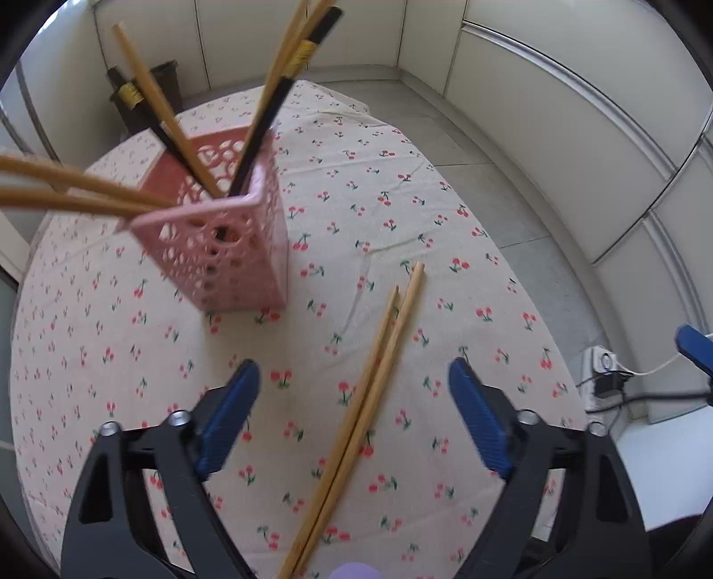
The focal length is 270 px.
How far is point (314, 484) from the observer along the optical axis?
13.4 cm

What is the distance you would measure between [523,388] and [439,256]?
0.407 feet

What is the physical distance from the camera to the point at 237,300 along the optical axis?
170 millimetres

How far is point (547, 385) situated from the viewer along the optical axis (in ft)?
0.547

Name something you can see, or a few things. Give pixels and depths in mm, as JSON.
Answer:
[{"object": "cherry-print tablecloth", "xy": [446, 214], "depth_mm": 238}, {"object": "pink holder", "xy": [231, 250], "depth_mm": 123}]

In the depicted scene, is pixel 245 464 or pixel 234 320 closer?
pixel 245 464

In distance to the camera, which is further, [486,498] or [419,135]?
[419,135]

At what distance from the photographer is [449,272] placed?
20.9cm

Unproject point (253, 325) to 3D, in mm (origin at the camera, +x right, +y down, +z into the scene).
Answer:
(-71, 24, 180)

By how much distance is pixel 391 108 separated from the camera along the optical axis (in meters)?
0.847

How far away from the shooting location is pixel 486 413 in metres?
0.076

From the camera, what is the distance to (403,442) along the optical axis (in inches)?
5.90

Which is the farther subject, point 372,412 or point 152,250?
point 372,412

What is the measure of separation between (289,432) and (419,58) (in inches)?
47.50

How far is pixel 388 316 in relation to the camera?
0.187m

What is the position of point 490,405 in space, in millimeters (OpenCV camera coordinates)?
(45, 38, 78)

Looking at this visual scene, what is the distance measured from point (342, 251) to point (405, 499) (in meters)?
0.183

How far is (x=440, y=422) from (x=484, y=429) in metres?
0.091
